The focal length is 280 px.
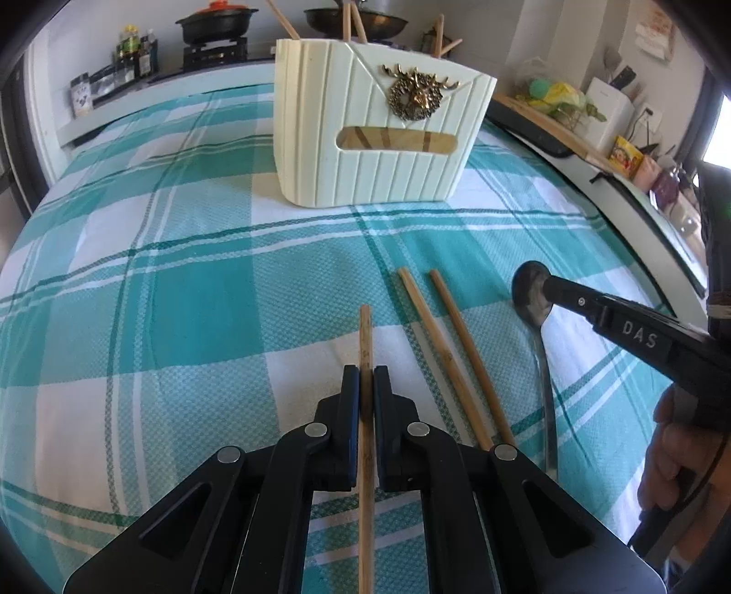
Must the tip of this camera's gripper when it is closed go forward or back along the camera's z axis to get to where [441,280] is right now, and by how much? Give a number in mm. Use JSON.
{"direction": "forward", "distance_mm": 45}

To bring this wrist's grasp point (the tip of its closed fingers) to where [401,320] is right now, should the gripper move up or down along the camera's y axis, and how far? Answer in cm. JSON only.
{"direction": "up", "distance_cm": 2.5}

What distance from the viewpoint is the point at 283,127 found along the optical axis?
16.5 cm

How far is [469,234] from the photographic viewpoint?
0.708 ft

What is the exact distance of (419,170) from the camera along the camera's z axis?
203 millimetres

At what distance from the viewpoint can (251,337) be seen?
13.6 cm

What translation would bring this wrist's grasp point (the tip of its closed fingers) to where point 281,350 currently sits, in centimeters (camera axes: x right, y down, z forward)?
(-4.0, -1.1, 0.4)

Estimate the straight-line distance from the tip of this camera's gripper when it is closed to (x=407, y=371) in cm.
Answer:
2.3

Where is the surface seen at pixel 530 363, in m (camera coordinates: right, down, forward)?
(0.104, 0.038, 0.152)

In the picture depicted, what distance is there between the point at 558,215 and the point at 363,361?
0.320 meters

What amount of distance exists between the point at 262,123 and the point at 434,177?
25.2 cm

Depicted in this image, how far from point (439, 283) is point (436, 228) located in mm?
60

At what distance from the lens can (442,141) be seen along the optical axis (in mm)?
185

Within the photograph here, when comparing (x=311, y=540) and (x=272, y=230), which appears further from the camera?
(x=272, y=230)

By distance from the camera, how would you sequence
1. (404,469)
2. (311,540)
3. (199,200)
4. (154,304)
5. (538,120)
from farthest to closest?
(538,120)
(199,200)
(154,304)
(311,540)
(404,469)

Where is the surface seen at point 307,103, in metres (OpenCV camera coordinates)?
(-0.034, -0.120, 0.137)

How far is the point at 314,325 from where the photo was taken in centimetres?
14.6

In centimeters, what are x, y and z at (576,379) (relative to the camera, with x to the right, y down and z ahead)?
(14.8, 5.4, 15.0)

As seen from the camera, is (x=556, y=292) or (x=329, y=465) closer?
(x=329, y=465)

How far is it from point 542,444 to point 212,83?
2.407 feet

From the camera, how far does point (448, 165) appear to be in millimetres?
206

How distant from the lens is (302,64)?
118 millimetres

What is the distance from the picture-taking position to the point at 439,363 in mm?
143

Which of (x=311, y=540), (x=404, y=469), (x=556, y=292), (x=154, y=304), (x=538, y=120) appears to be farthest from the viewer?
(x=538, y=120)

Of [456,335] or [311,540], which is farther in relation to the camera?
[456,335]

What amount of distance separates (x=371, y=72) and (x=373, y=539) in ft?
0.775

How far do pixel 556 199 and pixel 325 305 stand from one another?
36.4 centimetres
